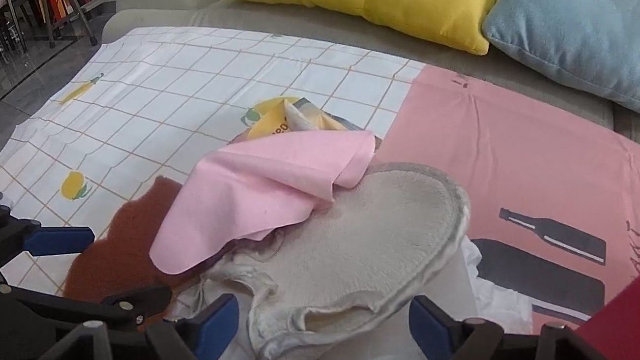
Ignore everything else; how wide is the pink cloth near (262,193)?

around 0.060 metres

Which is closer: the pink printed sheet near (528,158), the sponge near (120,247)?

the sponge

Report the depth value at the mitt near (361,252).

around 0.197 metres

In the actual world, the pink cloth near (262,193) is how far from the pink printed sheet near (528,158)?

around 0.237 metres

